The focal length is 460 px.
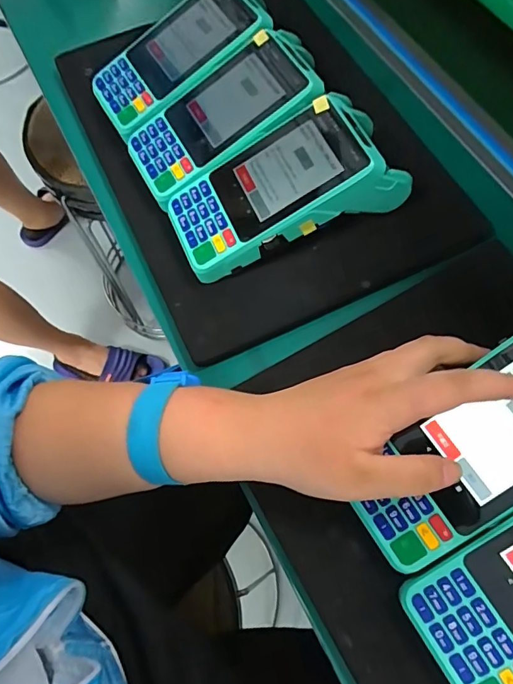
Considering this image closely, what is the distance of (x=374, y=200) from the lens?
33.6 cm

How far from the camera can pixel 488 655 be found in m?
0.216

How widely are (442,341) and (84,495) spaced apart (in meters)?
0.245

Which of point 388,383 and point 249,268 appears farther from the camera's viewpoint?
point 249,268

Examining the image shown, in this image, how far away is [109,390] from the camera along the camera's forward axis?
29.2 cm

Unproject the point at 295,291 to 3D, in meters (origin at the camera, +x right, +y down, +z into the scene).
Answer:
(0.029, -0.037, 0.340)

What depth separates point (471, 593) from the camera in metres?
0.225

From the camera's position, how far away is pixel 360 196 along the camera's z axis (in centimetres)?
32.3

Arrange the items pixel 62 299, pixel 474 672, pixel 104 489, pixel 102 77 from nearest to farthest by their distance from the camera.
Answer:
1. pixel 474 672
2. pixel 104 489
3. pixel 102 77
4. pixel 62 299

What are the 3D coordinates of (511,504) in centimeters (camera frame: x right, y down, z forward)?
(13.4, 8.5, 23.1)

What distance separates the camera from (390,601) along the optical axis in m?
0.243

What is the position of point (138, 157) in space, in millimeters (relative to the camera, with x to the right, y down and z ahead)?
(-94, -147, 382)

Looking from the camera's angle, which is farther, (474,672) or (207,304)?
(207,304)

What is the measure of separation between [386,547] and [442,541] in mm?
30

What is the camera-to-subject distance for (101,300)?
1548 millimetres

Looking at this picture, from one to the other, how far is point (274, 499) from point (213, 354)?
108 mm

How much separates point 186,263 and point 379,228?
0.488 ft

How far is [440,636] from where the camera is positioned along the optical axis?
0.225 m

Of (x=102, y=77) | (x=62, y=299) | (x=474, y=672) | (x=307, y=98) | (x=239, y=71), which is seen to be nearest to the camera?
(x=474, y=672)

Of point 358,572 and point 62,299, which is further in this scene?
point 62,299

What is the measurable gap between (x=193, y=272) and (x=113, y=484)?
6.12 inches

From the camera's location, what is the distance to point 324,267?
0.346m

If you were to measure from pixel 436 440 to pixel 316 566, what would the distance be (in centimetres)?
10.1
